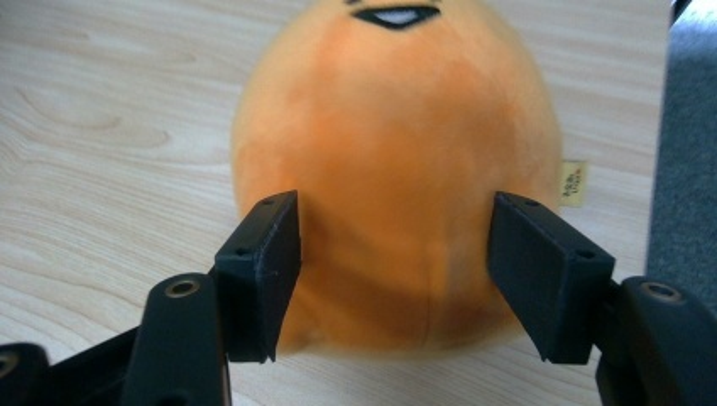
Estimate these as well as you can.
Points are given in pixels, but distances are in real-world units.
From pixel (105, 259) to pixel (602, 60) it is 31 cm.
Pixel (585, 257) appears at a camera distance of 7 cm.
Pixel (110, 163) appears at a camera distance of 23 cm.
